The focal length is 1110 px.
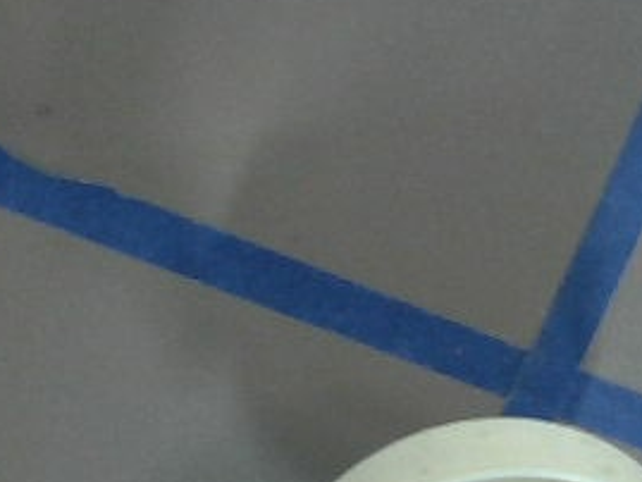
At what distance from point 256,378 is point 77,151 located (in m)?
0.050

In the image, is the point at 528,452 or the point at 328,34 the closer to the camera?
the point at 528,452

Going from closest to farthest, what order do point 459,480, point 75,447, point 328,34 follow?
point 459,480 < point 328,34 < point 75,447

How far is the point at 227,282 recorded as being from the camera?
196mm

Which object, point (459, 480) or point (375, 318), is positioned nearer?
point (459, 480)

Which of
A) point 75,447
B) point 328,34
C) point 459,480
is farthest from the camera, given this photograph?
point 75,447

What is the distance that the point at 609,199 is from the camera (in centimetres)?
19.3

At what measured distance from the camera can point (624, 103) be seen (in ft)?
0.617

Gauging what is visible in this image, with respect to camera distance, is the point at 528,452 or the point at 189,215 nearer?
the point at 528,452

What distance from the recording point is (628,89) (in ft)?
0.615

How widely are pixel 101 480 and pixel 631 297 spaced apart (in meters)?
0.100

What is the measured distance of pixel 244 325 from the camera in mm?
199

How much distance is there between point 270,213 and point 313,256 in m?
0.011

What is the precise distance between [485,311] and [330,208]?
3.4 cm

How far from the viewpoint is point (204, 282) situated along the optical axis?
19.6 centimetres

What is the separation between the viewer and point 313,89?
0.615 feet

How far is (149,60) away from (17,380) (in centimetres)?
6.1

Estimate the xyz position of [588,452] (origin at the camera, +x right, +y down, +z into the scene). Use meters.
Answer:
(0.035, 0.027, 0.145)

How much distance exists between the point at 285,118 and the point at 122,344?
0.160 ft

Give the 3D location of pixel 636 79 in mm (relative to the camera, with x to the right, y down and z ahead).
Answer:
(55, -28, 187)

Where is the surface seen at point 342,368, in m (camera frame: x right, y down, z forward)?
(0.004, 0.022, 0.201)

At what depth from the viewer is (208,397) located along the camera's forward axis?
202mm

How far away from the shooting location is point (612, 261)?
196mm
